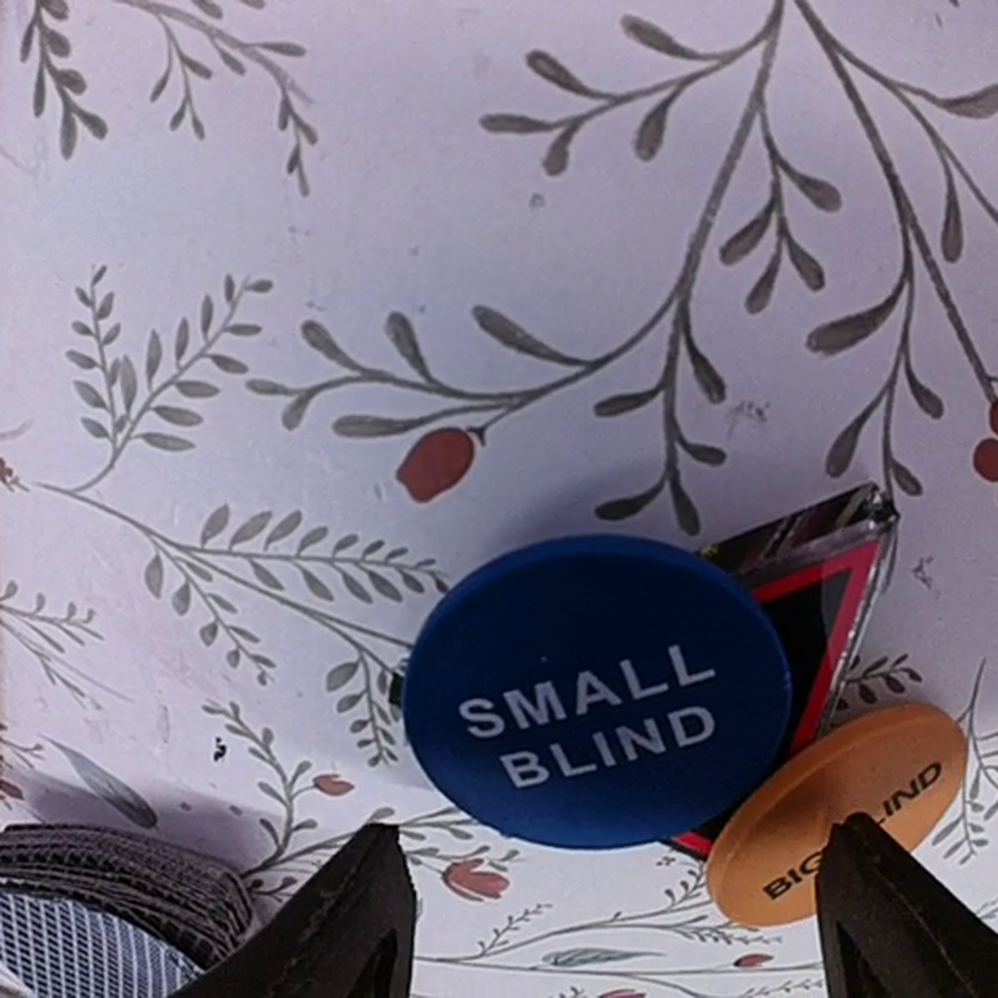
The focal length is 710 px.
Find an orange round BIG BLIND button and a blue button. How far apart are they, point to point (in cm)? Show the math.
Orange round BIG BLIND button: at (897, 764), depth ≈ 9.7 cm
Blue button: at (599, 687), depth ≈ 8.0 cm
Difference across the image ≈ 4.9 cm
Depth difference = 9.7 - 8.0 = 1.7 cm
Straight-line distance = √(difference across the image² + depth difference²) = √(4.9² + 1.7²) = 5.2 cm
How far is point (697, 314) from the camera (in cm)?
7.9
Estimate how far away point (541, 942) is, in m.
0.123
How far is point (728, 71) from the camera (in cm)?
6.8
